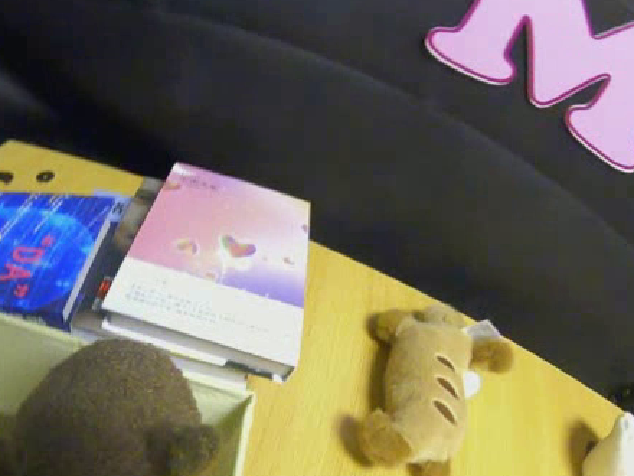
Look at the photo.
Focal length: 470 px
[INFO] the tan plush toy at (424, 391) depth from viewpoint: 425 millimeters
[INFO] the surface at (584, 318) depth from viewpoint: 747 millimeters
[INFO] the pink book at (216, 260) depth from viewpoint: 402 millimeters
